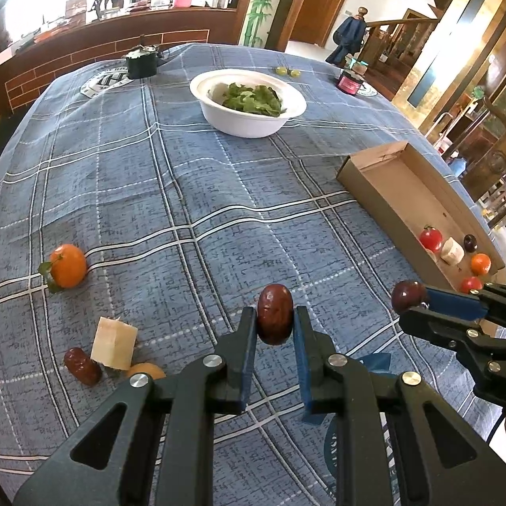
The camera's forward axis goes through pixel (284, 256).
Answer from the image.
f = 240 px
[request] What translation vector, in centimeters, points from the camera to the red date? Axes: x forward, y left, z up.
[reply] (11.3, 0.0, -3.2)
[request] Where would the tangerine be in the camera's coordinate system (x forward, y left, z up)? Give x, y, z in centimeters.
[reply] (13.6, 15.7, -1.2)
